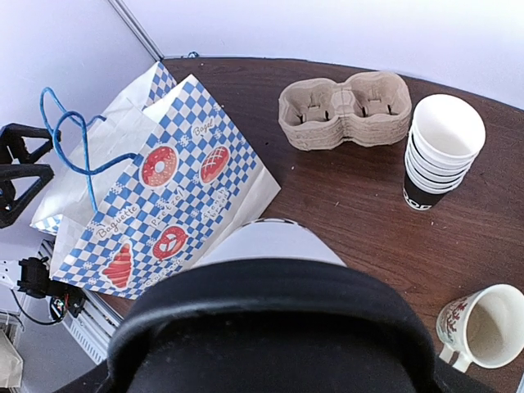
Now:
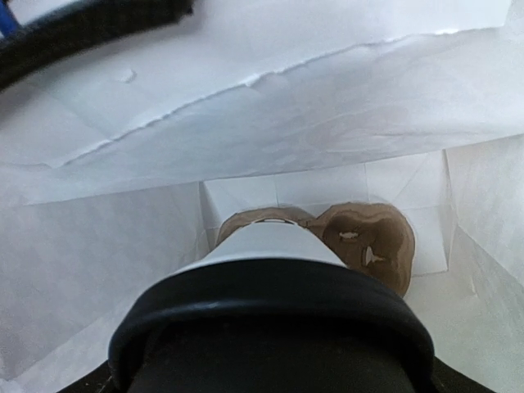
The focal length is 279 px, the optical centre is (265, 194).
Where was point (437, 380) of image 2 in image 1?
on the gripper
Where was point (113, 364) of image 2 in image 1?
on the gripper
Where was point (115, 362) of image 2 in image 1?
on the gripper
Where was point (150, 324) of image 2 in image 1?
on the gripper
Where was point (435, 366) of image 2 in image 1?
on the gripper
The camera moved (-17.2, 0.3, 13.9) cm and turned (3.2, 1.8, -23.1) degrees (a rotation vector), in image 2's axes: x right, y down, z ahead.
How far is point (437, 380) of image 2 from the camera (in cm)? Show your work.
Same point in image 1: it moves with the camera, so can't triangulate
Depth by eye ≈ 5.1 cm
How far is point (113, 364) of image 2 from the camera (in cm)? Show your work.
Same point in image 1: it moves with the camera, so can't triangulate
Depth by eye ≈ 5.7 cm
